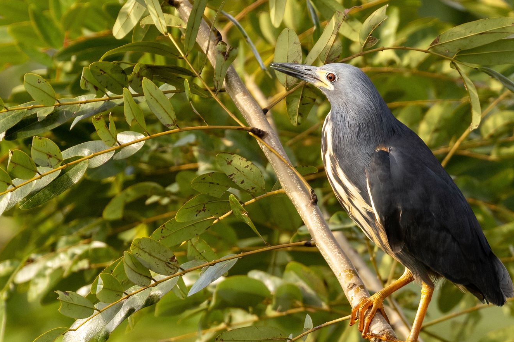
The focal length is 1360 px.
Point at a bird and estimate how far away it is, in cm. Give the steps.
Pixel: (398, 201)
Opposite edges: (328, 64), (484, 301)
Size in pixels = sqrt((484 - 328)**2 + (301 - 64)**2) = 284 px
Real size ~ 18.5 cm
Distance = focal length * real size / size in pixels = 1360 * 18.5 / 284 = 88.6 cm
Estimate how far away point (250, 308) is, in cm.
89.7
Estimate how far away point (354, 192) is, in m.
0.873
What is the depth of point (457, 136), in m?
0.995
